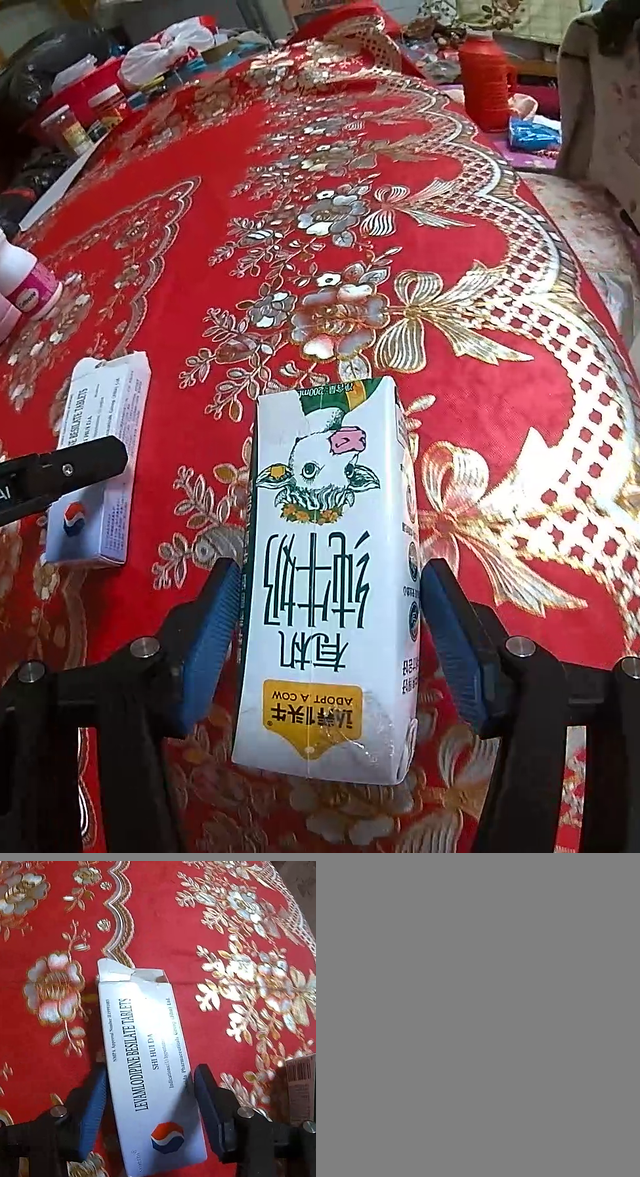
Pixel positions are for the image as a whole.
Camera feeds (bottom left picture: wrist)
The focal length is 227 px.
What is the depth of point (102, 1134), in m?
0.118
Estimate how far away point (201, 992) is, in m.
0.165
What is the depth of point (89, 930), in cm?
16.0
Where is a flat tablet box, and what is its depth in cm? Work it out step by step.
Location: (151, 1069)
Endpoints: (107, 1071), (187, 1055)
Apparent size = √((187 − 107)² + (1071 − 1055)²) = 82 px
True size ≈ 4.4 cm
Depth = focal length × true size ÷ apparent size = 227 × 4.4 ÷ 82 = 12.2 cm
